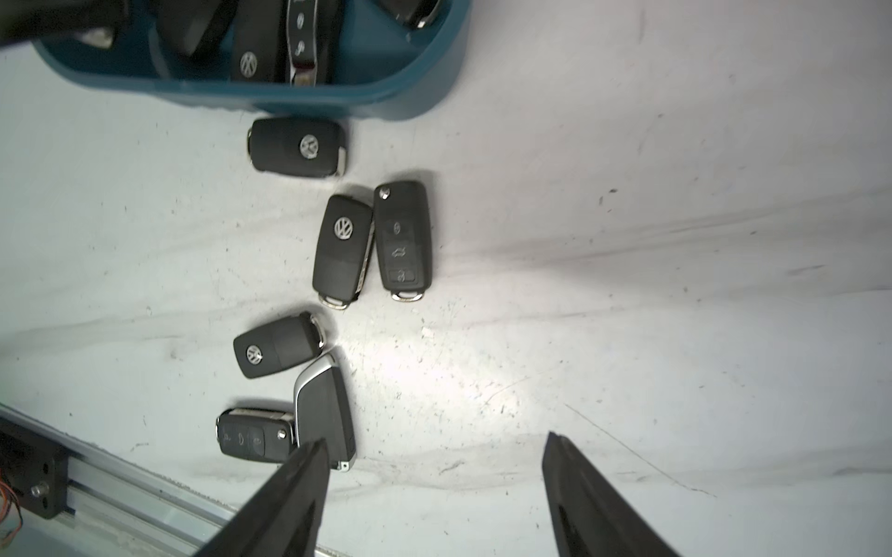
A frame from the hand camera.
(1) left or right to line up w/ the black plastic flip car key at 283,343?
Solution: left
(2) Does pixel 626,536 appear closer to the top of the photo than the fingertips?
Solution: no
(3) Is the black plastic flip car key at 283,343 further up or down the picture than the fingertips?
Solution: up
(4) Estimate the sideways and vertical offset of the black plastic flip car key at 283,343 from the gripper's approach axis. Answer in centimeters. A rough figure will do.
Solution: left by 11; down by 5
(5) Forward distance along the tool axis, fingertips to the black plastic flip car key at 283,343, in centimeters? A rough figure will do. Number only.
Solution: 11
